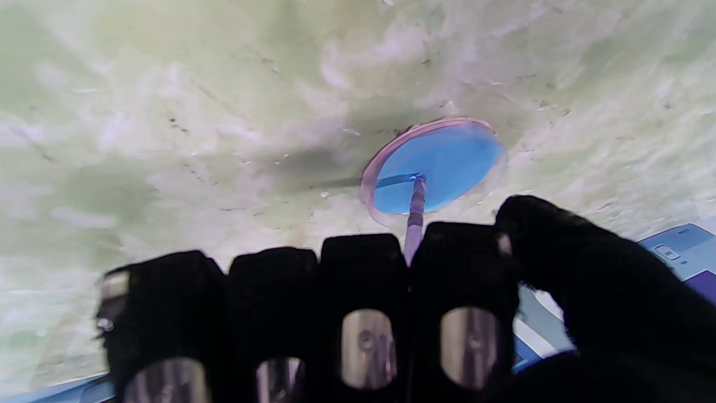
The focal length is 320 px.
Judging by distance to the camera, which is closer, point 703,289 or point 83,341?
point 83,341

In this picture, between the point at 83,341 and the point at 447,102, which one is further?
the point at 83,341

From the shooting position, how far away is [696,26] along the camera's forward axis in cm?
15.3

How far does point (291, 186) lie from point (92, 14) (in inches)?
4.13

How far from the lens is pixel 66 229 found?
158 mm

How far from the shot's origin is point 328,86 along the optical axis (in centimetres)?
13.0

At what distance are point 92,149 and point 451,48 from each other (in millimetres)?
152

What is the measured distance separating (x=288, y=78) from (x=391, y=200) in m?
0.11

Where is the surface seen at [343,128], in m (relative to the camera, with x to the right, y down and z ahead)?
(-0.007, -0.035, 0.150)

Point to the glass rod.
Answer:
(416, 205)

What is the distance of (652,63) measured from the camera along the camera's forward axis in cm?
16.6

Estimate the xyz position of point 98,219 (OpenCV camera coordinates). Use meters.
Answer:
(-0.132, 0.009, 0.158)

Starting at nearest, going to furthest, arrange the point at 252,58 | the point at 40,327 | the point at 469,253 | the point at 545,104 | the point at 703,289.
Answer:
the point at 469,253 < the point at 252,58 < the point at 545,104 < the point at 40,327 < the point at 703,289

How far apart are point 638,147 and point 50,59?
0.34 meters

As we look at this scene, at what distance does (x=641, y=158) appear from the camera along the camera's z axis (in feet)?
0.84

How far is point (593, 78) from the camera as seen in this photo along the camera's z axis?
164mm

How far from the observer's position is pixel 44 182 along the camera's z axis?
13.3 centimetres

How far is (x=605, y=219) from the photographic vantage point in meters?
0.36

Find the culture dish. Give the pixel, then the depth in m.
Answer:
(435, 169), 0.191 m
